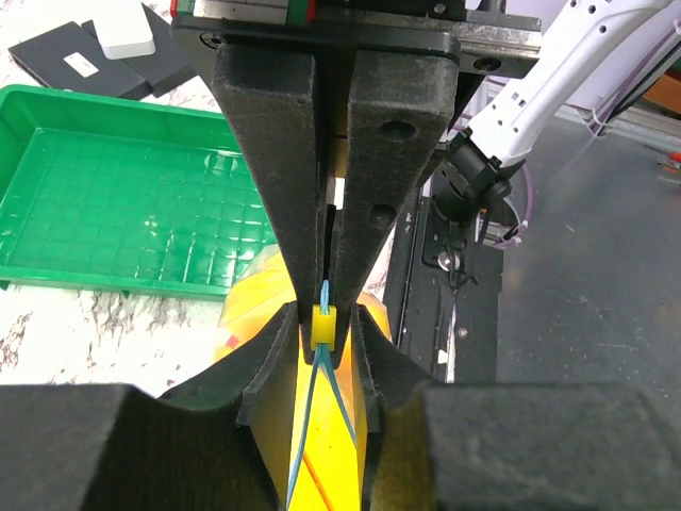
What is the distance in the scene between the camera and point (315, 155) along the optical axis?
3.92 inches

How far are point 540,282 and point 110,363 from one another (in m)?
0.547

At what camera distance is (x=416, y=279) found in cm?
55.0

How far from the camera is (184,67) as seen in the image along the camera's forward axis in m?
0.609

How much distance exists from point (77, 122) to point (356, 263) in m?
0.566

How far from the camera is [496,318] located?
0.544m

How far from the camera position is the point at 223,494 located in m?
0.062

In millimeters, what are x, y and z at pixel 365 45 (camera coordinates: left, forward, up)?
(-4, 84, 44)

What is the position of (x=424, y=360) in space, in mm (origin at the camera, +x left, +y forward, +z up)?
(-97, 505, -121)

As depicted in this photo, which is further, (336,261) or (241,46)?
(336,261)

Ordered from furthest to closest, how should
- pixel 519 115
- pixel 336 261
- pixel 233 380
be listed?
pixel 519 115
pixel 336 261
pixel 233 380

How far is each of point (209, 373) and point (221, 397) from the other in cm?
1.8

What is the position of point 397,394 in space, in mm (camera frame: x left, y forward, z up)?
(-9, 73, -23)

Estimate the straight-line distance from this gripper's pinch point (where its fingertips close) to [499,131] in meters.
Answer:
0.372

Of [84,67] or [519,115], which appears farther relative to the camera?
[84,67]

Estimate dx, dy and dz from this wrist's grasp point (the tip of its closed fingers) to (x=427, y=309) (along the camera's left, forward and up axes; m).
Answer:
(-0.113, 0.385, -0.043)

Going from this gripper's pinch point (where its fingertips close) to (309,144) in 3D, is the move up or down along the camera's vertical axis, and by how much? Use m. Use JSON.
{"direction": "up", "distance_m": 0.046}

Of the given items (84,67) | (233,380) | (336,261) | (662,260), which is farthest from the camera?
(662,260)

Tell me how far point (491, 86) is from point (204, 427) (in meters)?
0.758

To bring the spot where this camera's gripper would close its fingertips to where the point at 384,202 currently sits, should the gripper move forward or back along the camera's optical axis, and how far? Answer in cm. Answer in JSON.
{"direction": "back", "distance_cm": 3.6}

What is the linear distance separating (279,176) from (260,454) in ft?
0.214

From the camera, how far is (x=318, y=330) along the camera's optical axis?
0.486 feet

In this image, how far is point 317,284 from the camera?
0.139 metres

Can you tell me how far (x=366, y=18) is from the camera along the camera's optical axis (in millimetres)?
86

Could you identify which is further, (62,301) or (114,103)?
(114,103)

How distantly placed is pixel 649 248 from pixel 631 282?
81 mm

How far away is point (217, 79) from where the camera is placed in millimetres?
84
